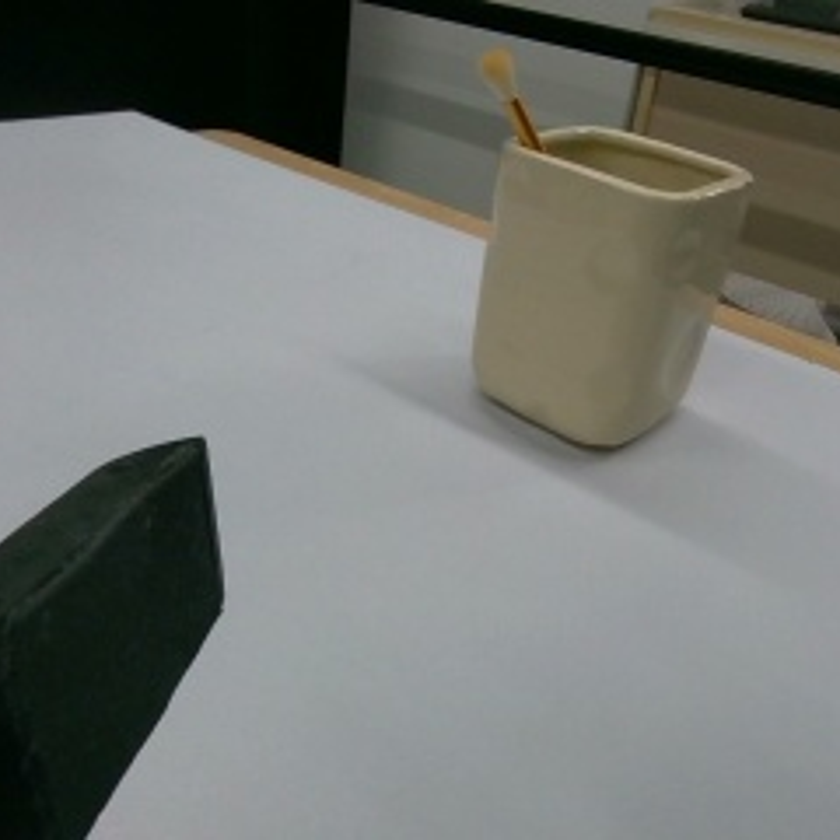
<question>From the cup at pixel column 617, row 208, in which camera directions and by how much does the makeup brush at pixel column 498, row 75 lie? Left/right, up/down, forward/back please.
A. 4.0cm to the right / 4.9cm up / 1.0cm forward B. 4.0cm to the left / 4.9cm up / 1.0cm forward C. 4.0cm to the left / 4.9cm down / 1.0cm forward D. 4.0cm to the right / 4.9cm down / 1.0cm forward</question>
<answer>B</answer>
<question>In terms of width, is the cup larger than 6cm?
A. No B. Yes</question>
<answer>B</answer>
